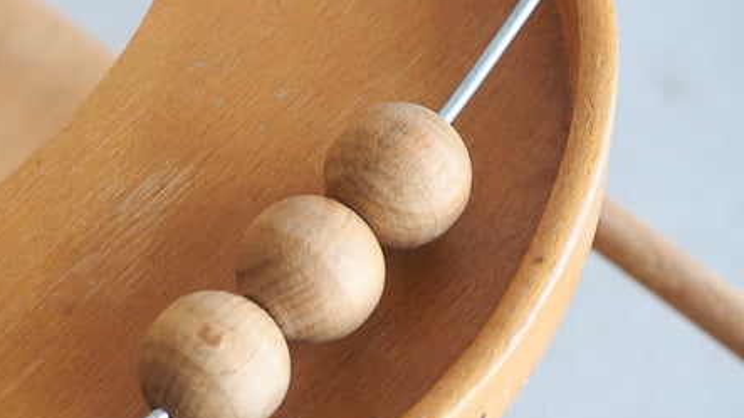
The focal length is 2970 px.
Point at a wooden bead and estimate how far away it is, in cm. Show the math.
Position in the image: (214, 365)
Endpoints: (151, 326), (277, 407)
Apparent size = √((277 - 151)² + (407 - 326)²) = 150 px
Physical size ≈ 3.8 cm
Distance = focal length × physical size / apparent size = 2970 × 3.8 / 150 = 75.2 cm
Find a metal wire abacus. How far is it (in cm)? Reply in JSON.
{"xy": [293, 277], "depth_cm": 76.3}
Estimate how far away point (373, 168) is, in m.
0.78
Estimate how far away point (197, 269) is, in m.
0.81
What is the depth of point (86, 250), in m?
0.81
